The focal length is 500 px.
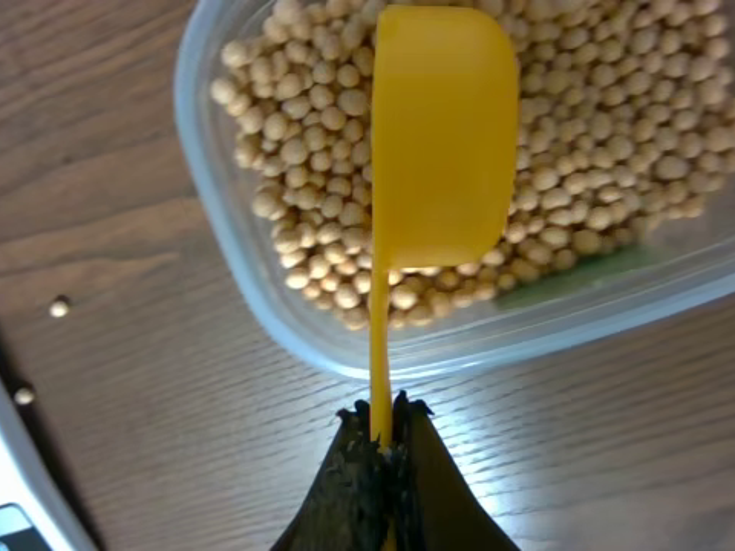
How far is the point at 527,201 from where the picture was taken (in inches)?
5.63

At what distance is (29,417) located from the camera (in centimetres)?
23.5

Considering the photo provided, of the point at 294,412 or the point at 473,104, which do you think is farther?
the point at 294,412

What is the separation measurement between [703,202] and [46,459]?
11.51 inches

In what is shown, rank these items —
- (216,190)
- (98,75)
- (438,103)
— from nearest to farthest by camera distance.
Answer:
(438,103), (216,190), (98,75)

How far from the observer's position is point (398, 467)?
0.072 metres

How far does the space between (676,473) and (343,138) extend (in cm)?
19.7

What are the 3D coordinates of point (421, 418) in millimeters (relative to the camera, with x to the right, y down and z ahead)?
(9, 24, 84)

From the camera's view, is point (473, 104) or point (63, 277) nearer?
point (473, 104)

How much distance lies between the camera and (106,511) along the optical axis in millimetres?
243

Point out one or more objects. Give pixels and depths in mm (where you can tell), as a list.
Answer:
- clear plastic container [343,345]
- bright yellow scoop [444,138]: 106 mm
- brown wooden worktop [115,153]: 203 mm
- tan beans [299,230]: 138 mm

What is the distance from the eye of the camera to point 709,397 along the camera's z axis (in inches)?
7.86

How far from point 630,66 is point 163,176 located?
0.172 m

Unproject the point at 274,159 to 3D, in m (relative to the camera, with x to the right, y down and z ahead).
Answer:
(-0.025, -0.032, 0.136)

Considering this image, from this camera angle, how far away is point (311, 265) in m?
0.139

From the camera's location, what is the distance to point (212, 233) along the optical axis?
0.206 m

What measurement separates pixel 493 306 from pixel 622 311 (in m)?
0.032

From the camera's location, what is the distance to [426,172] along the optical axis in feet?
0.349
